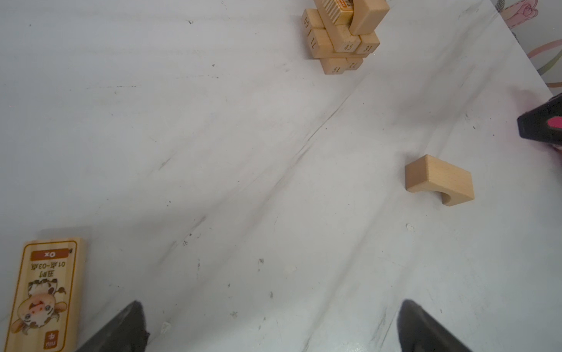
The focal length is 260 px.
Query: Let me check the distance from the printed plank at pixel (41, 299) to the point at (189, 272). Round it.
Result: 8 cm
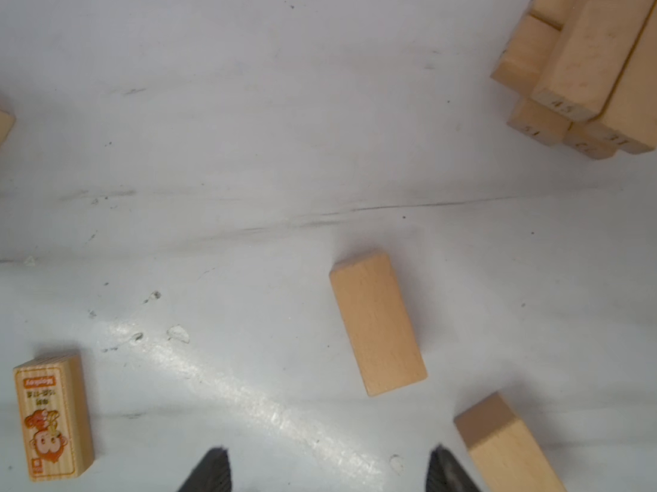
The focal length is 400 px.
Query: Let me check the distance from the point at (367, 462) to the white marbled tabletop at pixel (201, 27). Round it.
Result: 24 cm
